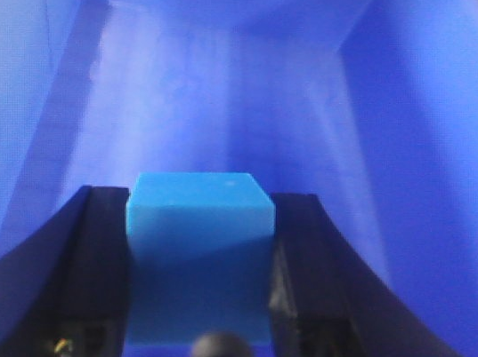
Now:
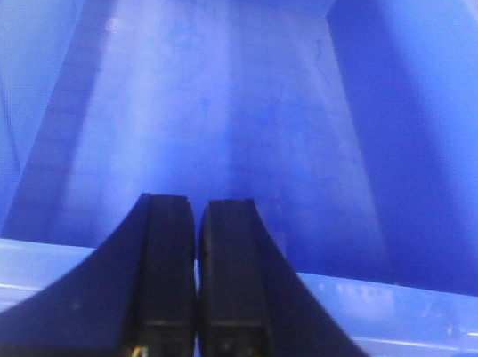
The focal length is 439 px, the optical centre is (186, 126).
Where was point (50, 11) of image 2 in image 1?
[18, 77]
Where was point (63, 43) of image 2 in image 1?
[39, 99]
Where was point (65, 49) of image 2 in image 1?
[42, 104]
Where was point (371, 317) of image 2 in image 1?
out of view
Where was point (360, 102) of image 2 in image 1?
[378, 162]
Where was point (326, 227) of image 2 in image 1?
hidden
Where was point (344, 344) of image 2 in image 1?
on the gripper
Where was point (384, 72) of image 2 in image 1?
[406, 134]
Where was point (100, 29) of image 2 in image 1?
[84, 75]
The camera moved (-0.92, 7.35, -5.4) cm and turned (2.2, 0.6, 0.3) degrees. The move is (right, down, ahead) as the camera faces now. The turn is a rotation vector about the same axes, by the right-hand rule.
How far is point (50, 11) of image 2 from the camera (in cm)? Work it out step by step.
In image 1: (18, 77)
Lens distortion: small
Corrected for the turn = (18, 77) rotated by (-2.2, -0.6, -0.3) degrees = (13, 95)
Shift in y = 95 - 11 = 84 px
Pixels from centre = 95 - 126 = -31 px
Depth = (focal length * move down - pixels from centre * move ahead) / shift = (439 * 7.35 - (-31) * (-5.4)) / 84 = (3226.65 - 167.4) / 84 = 3059.25 / 84 = 36.4 cm
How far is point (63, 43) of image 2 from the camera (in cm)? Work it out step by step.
In image 1: (39, 99)
Lens distortion: small
Corrected for the turn = (39, 99) rotated by (-2.2, -0.6, -0.3) degrees = (34, 117)
Shift in y = 117 - 43 = 74 px
Pixels from centre = 117 - 126 = -9 px
Depth = (focal length * move down - pixels from centre * move ahead) / shift = (439 * 7.35 - (-9) * (-5.4)) / 74 = (3226.65 - 48.6) / 74 = 3178.05 / 74 = 42.9 cm
